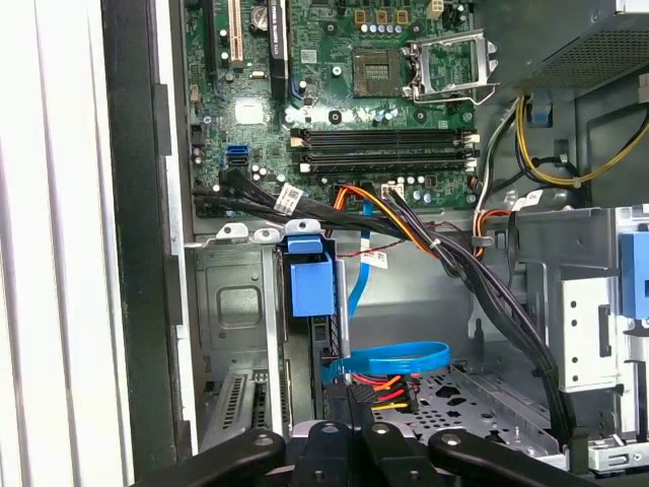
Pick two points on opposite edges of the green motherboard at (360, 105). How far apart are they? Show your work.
Physical size ≈ 24.3 cm
Opposite edges: (190, 105), (472, 105)
Apparent size = 472 - 190 = 282 px
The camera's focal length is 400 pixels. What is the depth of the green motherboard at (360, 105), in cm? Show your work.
Depth = focal length · physical size / apparent size = 400 · 24.3 / 282 = 34.5 cm
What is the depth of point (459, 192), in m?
0.357
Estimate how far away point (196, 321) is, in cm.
33.0
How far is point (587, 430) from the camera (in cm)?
21.3
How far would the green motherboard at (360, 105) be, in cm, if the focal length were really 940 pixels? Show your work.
Depth = focal length · physical size / apparent size = 940 · 24.3 / 282 = 81.0 cm
